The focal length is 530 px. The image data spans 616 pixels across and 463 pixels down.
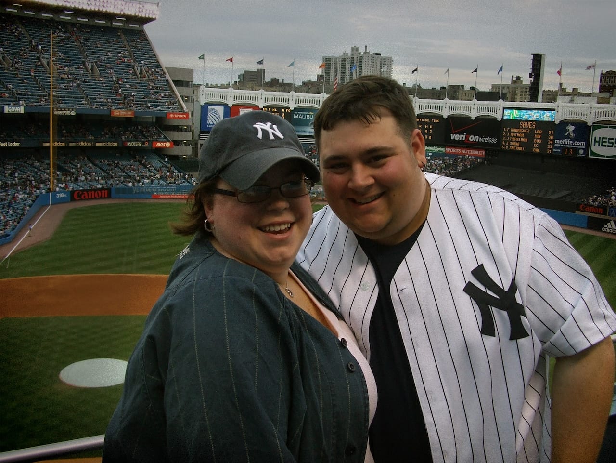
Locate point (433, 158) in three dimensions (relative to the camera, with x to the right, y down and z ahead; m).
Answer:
(2.47, -1.43, 10.52)

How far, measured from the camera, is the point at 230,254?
819 mm

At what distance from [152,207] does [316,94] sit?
149 inches

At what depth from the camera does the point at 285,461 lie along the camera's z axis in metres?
0.69

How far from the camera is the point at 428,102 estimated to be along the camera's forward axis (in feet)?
32.1

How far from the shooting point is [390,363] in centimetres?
105

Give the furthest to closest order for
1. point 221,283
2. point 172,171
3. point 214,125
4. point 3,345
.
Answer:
point 172,171
point 3,345
point 214,125
point 221,283

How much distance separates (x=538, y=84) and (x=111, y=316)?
28.0ft

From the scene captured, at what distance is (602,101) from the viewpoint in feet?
32.5

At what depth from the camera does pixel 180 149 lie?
771 centimetres

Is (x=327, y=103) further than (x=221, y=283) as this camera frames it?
Yes

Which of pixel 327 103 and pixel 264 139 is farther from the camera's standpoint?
pixel 327 103

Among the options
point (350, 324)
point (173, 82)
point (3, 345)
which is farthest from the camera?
point (173, 82)

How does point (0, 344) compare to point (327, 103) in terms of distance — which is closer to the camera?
point (327, 103)

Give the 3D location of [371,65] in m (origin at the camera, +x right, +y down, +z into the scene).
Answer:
(0.30, -0.77, 2.49)

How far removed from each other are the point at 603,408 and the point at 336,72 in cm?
221

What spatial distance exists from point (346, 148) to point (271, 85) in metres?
2.91

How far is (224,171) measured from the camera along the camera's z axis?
829 mm

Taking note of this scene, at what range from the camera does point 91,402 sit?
3.58m

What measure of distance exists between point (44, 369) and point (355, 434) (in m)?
3.84

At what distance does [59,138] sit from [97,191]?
6.56 ft

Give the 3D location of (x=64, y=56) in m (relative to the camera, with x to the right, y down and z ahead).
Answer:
(-2.81, -2.02, 6.16)

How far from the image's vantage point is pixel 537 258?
3.29 feet
